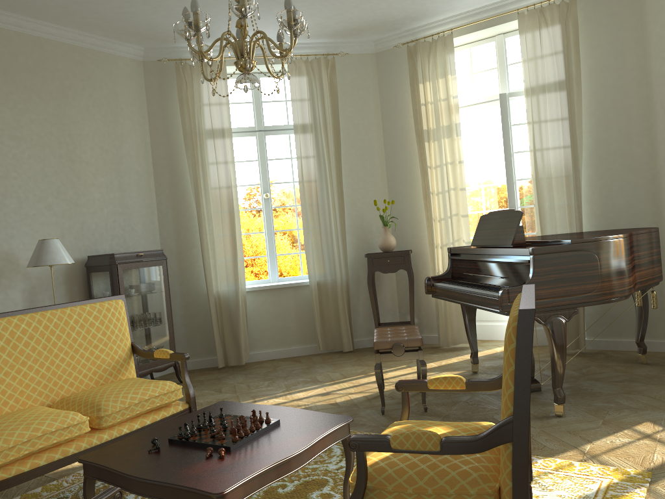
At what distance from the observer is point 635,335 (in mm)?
5507

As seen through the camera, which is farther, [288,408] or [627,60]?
[627,60]

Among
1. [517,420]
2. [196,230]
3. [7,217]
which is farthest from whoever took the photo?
[196,230]

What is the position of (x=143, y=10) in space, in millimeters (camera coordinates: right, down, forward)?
(-1749, -2218, 5338)

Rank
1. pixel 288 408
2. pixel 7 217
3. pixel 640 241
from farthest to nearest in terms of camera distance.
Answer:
pixel 7 217 > pixel 640 241 > pixel 288 408

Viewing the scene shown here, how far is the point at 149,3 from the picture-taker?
5.21 m

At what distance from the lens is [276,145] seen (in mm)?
7000

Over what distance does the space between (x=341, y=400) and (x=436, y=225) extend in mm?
2483

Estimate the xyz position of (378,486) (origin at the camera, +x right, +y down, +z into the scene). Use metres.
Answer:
(0.15, 0.78, 1.89)

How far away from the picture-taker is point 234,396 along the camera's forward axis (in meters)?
5.20

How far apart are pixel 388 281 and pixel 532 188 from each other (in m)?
1.96

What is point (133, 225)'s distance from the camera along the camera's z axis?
618cm

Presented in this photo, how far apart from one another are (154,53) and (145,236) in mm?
2034

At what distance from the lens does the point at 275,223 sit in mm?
7001

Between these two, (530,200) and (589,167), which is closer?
(589,167)

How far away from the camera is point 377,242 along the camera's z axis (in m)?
6.90

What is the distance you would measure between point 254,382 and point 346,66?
3.78 meters

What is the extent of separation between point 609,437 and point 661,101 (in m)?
3.25

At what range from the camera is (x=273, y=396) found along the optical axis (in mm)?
5058

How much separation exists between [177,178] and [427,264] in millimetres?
3018

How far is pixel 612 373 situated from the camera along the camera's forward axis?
4.80 m

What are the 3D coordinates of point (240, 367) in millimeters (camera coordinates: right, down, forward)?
(-1021, 1309, 6397)

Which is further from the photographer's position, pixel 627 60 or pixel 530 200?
pixel 530 200
